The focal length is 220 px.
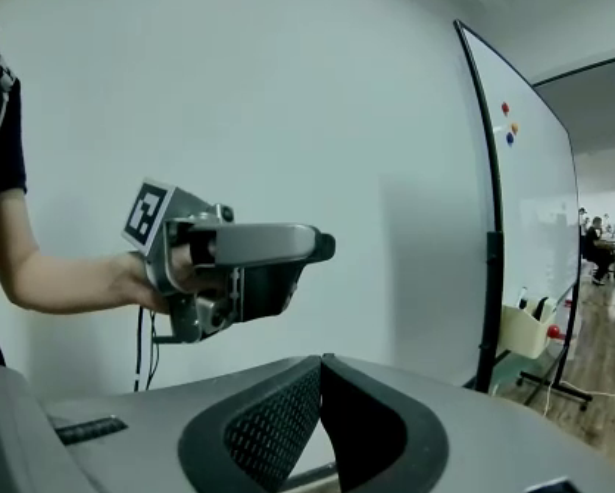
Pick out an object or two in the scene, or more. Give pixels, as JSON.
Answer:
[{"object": "pen tray", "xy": [528, 328]}]

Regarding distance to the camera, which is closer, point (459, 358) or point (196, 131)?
point (196, 131)

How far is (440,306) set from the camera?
0.967 m

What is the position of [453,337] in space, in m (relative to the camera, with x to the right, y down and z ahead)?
(0.793, 0.509, 1.026)

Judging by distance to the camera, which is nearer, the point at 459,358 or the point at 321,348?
the point at 321,348

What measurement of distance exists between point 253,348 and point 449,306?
0.954 m

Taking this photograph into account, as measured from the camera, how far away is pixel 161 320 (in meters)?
0.565

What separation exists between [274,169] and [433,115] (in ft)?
2.942

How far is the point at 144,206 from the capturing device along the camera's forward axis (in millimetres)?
183

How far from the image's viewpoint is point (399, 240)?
854 mm

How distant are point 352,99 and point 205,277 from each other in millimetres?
882

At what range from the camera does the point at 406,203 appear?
867mm

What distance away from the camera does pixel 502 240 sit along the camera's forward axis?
356 mm

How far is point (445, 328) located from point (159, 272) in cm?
123.5

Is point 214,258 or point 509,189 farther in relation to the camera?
point 509,189

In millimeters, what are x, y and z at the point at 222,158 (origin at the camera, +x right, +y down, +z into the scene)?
(-256, -263, 623)

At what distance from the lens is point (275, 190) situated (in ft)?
2.238

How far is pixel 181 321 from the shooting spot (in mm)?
184
